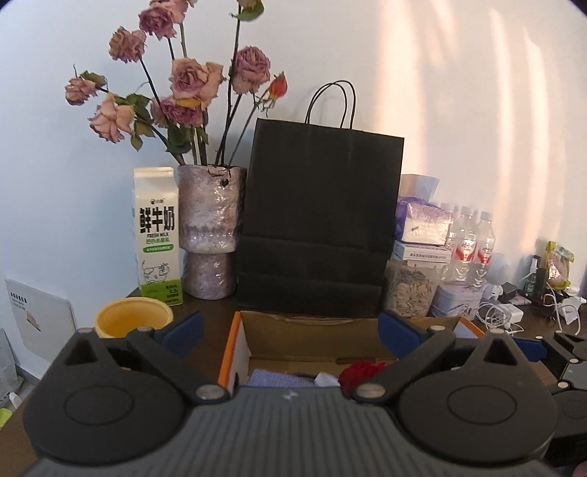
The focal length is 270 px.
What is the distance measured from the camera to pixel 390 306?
493mm

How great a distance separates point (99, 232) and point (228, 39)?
0.55 meters

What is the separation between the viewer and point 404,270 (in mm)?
473

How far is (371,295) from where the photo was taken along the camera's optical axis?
1.572 feet

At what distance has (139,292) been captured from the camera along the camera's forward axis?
45.8cm

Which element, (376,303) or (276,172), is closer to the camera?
(276,172)

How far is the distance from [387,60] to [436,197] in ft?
1.08

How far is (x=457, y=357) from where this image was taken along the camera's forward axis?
7.7 centimetres

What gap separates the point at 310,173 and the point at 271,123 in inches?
4.21

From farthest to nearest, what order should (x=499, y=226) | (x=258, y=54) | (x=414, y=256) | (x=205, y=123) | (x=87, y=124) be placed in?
(x=499, y=226), (x=87, y=124), (x=414, y=256), (x=205, y=123), (x=258, y=54)

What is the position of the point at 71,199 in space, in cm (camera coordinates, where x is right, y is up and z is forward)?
(-58.6, 12.1, 54.8)

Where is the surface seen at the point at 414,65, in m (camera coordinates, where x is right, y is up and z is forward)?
(0.281, 0.409, 0.480)

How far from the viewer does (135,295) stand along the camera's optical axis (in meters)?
0.45

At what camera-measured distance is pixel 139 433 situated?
39 mm

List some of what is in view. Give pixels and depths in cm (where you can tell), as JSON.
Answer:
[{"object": "red flower", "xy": [361, 370], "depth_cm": 23.8}, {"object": "seed jar", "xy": [411, 289], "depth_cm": 47.6}, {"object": "milk carton", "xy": [157, 238], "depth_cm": 40.2}, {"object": "box", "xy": [234, 345], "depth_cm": 26.4}, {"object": "yellow mug", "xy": [132, 321]}]

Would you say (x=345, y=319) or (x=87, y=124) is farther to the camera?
(x=87, y=124)

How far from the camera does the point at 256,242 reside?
1.522ft

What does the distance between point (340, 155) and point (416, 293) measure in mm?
291
